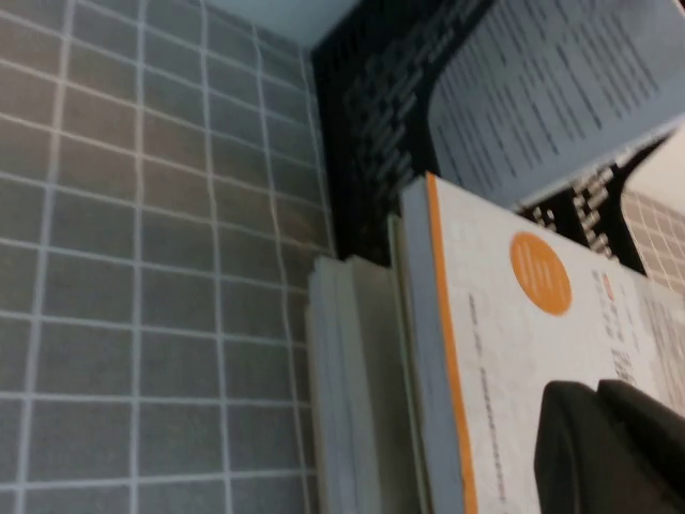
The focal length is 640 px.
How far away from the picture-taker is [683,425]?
92 millimetres

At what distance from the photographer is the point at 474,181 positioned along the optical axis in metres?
0.419

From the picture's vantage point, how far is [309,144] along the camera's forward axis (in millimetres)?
512

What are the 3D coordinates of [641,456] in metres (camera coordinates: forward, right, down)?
(0.085, 0.039, 0.025)

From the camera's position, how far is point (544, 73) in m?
0.397

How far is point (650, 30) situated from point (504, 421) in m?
0.241

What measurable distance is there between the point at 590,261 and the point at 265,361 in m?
0.198

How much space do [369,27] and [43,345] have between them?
354 mm

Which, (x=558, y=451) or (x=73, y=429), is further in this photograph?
(x=73, y=429)

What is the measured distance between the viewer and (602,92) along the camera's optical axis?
0.373m

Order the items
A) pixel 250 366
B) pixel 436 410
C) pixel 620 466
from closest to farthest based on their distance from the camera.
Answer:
pixel 620 466, pixel 436 410, pixel 250 366

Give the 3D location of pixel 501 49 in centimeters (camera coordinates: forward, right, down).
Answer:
(41.9, 10.5, -13.9)

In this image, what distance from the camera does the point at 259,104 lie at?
0.506 m

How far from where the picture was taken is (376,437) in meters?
0.304

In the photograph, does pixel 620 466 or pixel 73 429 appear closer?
pixel 620 466

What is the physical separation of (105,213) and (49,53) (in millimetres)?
125

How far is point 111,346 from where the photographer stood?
32.2 centimetres

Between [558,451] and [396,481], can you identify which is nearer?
[558,451]

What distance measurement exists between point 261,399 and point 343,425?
0.177ft

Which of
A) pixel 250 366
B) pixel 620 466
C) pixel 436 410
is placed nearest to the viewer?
pixel 620 466

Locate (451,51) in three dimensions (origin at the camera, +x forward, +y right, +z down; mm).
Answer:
(448, 78, -147)

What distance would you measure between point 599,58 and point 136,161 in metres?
0.282

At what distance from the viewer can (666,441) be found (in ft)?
0.291
